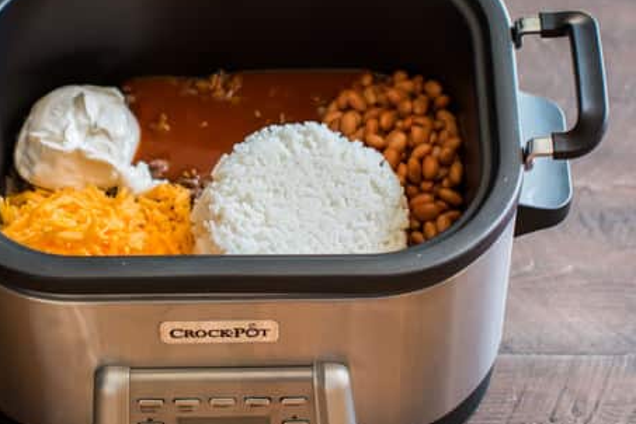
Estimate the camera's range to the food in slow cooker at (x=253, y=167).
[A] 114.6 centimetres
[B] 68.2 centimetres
[A] 114.6 centimetres
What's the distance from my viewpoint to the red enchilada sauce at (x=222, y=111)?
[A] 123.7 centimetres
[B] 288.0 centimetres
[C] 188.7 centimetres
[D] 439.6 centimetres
[A] 123.7 centimetres
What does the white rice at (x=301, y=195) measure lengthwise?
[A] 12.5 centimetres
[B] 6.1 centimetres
[A] 12.5 centimetres
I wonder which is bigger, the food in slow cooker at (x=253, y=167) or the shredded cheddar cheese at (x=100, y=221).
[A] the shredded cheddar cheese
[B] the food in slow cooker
[B] the food in slow cooker
